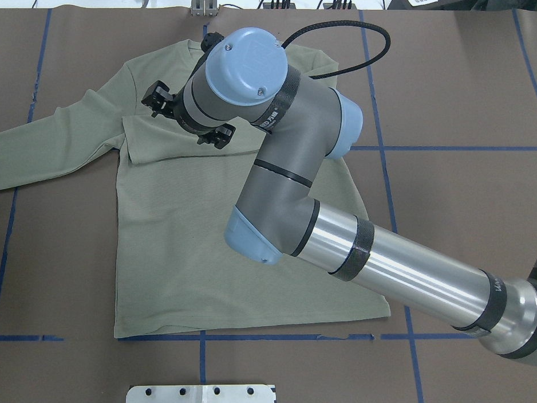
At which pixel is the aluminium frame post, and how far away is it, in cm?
(203, 3), 99.1 cm
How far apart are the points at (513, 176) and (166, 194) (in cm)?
76.7
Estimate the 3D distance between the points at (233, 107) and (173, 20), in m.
0.69
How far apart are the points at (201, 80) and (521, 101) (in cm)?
89.8
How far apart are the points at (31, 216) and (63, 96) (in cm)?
29.7
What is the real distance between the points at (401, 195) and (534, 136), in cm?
36.8
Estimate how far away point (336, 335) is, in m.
0.76
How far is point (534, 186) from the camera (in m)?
0.88
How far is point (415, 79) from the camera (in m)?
0.97
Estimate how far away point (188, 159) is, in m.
0.89
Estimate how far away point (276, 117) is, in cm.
44.6
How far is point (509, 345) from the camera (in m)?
0.46
